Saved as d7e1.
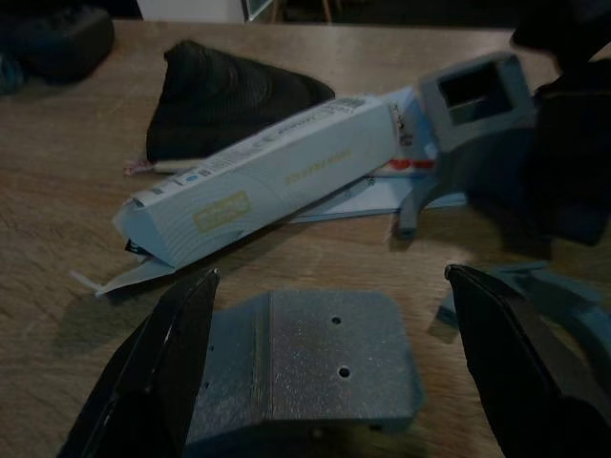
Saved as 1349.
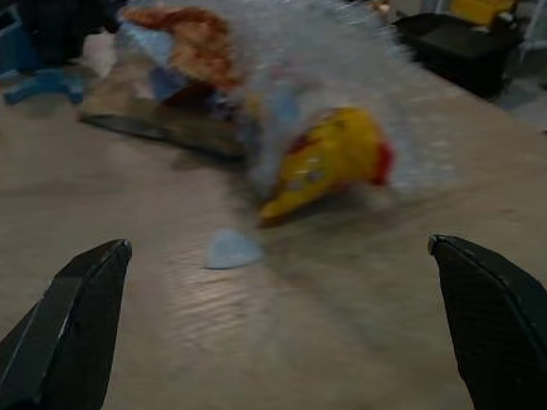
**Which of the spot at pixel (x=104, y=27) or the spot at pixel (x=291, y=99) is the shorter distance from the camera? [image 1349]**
The spot at pixel (x=291, y=99)

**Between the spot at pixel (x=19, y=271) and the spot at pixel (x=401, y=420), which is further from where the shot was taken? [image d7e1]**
The spot at pixel (x=19, y=271)

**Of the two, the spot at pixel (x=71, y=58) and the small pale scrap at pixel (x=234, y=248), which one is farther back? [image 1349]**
The spot at pixel (x=71, y=58)

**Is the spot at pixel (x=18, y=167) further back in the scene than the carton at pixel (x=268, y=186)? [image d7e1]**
Yes

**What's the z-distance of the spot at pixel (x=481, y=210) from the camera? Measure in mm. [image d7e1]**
Around 177 mm

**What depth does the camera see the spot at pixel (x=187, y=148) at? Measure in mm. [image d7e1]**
Around 215 mm

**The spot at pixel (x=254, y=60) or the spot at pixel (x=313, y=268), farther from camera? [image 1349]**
The spot at pixel (x=254, y=60)

